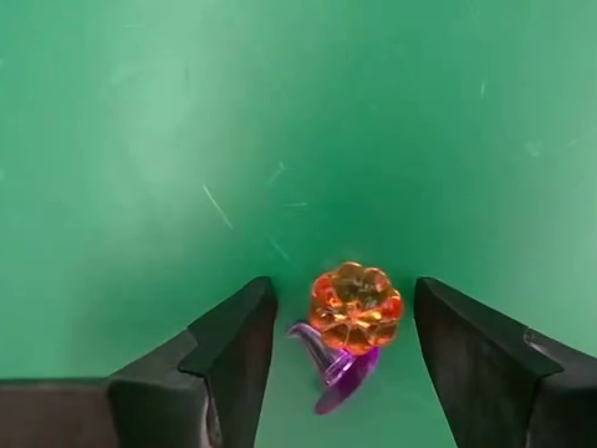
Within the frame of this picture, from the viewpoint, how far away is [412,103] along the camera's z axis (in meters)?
0.106

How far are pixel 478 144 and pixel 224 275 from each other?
0.078 meters

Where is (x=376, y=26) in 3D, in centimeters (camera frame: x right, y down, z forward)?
(2.0, -5.0, 10.3)

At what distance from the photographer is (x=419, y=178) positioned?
0.109 metres

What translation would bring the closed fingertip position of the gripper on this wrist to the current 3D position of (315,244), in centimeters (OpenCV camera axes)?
(-0.8, -1.4, 0.0)

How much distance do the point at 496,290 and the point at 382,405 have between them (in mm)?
47

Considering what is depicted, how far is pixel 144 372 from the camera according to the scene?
0.060 m

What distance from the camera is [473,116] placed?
108 millimetres

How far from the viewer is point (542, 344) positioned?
0.219ft

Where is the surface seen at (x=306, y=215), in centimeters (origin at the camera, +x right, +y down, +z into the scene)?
(0.2, -0.2, 10.8)

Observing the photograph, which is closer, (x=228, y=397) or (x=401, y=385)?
(x=228, y=397)

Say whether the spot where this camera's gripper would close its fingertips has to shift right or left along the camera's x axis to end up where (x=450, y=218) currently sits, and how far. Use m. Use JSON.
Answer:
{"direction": "right", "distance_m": 0.030}

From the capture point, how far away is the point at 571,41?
111mm

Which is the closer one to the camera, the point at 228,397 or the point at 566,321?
the point at 228,397

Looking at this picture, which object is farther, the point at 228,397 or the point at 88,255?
the point at 88,255

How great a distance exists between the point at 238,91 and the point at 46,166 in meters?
0.053

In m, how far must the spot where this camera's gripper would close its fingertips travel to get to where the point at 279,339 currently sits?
0.022

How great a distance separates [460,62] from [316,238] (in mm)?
61

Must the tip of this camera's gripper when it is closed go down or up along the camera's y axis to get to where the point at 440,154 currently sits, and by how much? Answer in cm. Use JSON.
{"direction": "up", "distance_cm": 3.9}

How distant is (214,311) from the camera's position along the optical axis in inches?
3.30

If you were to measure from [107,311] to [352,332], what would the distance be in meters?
0.066

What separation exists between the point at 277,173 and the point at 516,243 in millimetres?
71

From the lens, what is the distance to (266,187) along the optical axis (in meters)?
0.107

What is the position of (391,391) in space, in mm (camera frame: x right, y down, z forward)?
(27, 49, 118)

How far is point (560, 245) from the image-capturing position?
0.116m
